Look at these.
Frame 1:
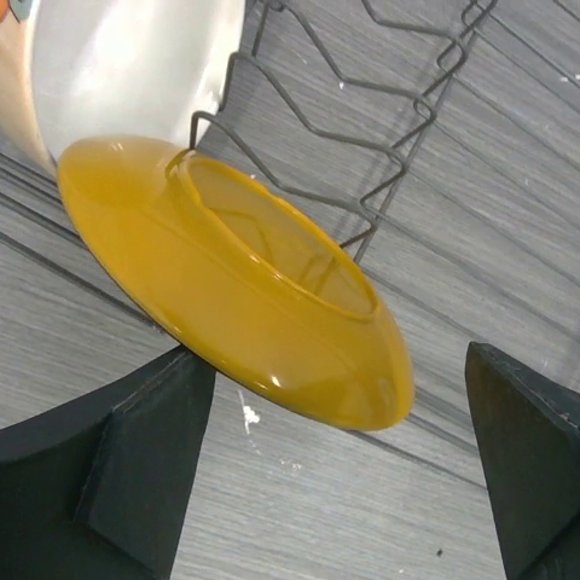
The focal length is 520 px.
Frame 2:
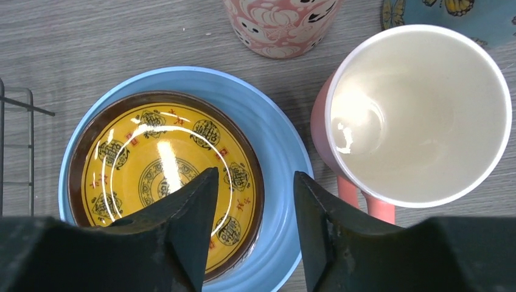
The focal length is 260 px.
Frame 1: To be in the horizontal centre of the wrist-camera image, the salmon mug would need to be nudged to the right.
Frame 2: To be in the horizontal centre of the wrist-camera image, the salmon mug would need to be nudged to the left.
